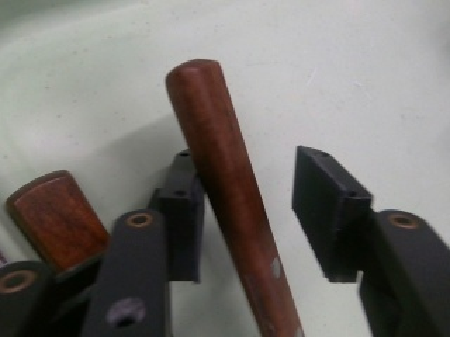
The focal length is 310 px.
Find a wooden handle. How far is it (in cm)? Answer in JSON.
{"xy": [196, 82], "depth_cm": 6.8}
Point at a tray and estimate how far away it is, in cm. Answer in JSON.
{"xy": [363, 77], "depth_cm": 17.6}
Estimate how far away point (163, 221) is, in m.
0.068
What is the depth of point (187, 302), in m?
0.106
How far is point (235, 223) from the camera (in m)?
0.079
